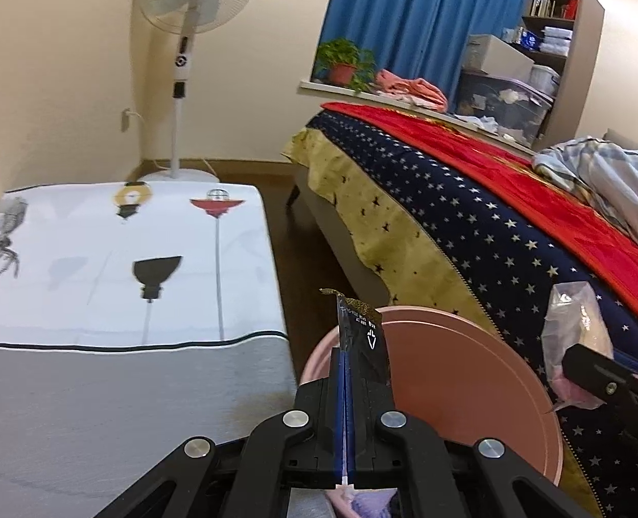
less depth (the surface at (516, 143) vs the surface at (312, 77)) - The surface at (312, 77).
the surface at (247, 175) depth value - 1.50 m.
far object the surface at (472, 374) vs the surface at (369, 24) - The surface at (369, 24).
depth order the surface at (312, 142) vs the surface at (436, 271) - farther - The surface at (312, 142).
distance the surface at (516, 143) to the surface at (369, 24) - 1.31 m.
